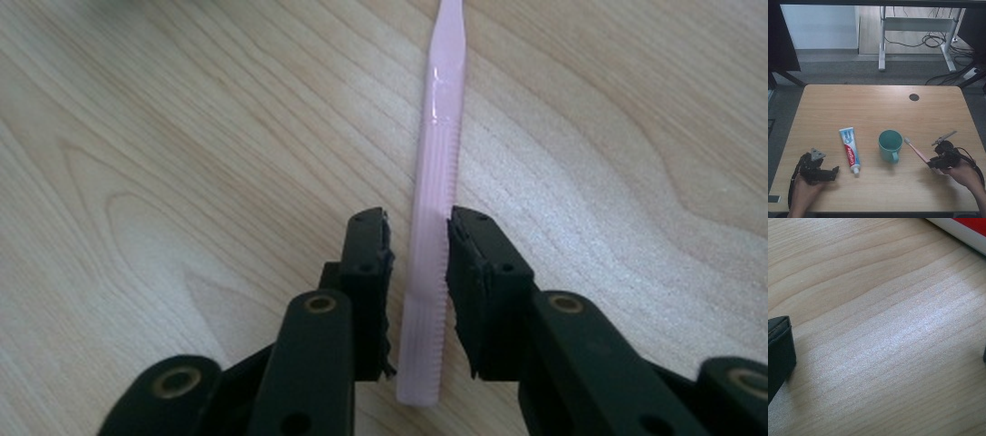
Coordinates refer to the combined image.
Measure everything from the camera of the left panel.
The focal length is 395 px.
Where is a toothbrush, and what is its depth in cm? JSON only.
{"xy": [439, 137], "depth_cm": 12.9}
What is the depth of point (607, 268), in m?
0.120
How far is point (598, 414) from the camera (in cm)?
4.8
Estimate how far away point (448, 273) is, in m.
0.097
